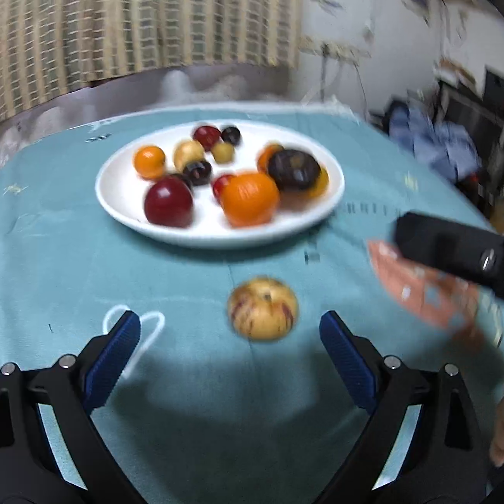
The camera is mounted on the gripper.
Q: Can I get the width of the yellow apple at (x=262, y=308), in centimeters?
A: Roughly 4.0 cm.
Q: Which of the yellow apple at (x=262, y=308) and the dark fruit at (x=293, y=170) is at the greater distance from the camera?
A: The dark fruit is deeper.
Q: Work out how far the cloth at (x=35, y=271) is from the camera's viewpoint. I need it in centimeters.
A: The cloth at (x=35, y=271) sits about 16.0 cm away.
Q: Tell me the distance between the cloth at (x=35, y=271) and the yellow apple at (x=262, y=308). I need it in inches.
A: 7.6 in or so.
